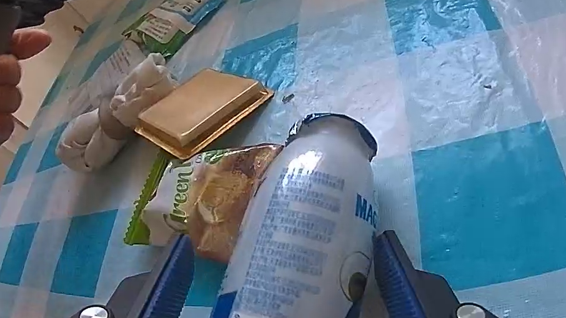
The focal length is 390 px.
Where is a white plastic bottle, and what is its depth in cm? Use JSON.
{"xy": [298, 279], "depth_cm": 9.4}
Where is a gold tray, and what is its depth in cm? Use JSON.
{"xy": [201, 107], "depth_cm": 19.7}
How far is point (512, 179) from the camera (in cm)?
11.8
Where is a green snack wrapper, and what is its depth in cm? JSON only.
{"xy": [198, 204], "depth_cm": 15.7}
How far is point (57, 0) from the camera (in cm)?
25.2
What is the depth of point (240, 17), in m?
0.279
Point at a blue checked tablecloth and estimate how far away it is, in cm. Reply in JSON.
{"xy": [535, 79], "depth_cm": 13.4}
